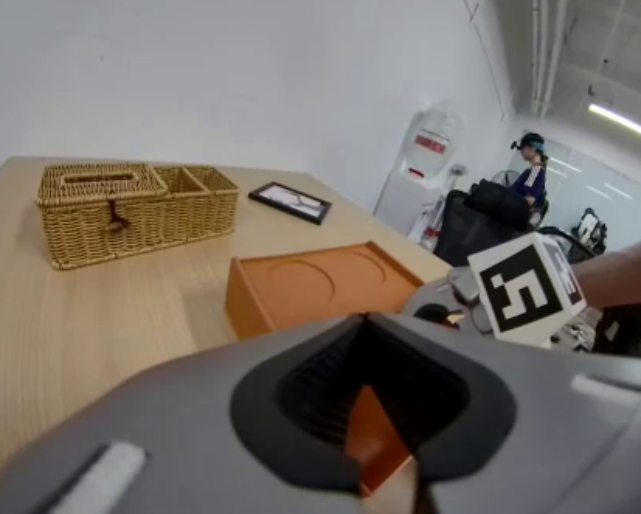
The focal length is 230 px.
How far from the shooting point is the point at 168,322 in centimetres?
25.5

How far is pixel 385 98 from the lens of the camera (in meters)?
0.94

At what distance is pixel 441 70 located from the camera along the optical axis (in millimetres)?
1046

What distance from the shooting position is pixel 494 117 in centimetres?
210.6

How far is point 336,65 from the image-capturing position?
69.5 centimetres

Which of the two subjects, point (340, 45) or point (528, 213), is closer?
point (340, 45)

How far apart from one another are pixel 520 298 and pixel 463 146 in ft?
8.15

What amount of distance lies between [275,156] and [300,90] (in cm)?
25.6

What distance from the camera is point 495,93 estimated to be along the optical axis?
69.87 inches

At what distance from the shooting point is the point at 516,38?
135.0 cm

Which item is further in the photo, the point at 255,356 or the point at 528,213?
the point at 528,213

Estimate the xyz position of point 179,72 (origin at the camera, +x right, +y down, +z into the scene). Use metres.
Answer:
(-0.395, -0.455, 0.457)

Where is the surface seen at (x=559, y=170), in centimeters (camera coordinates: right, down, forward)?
(405.4, -127.0, 257.1)

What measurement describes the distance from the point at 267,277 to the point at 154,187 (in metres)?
0.21

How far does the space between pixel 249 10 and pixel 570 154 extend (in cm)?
493.4

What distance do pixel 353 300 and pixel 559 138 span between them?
4.96 meters

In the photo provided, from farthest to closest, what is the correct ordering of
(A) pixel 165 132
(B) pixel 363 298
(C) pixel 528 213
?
(C) pixel 528 213
(A) pixel 165 132
(B) pixel 363 298

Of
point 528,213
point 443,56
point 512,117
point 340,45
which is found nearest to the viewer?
point 340,45

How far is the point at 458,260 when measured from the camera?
40.28 inches

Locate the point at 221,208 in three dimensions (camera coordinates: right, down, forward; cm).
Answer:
(-17.2, -7.7, 38.9)

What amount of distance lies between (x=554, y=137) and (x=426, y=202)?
12.891 feet

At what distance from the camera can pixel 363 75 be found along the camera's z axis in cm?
78.8

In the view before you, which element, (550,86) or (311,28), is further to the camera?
(550,86)
